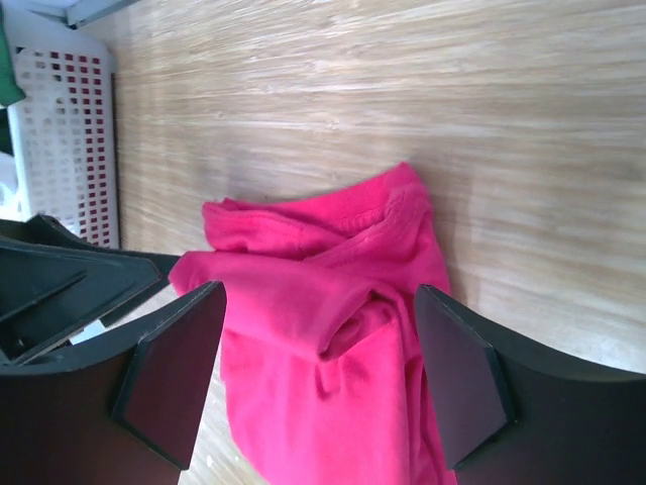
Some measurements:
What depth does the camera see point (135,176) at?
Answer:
44.4 cm.
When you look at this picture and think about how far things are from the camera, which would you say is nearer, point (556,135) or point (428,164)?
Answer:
Point (556,135).
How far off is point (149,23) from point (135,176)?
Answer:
16.1 cm.
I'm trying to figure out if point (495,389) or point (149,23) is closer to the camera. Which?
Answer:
Point (495,389).
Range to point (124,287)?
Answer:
21.5 cm.
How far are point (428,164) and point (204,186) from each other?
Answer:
21.6 cm.
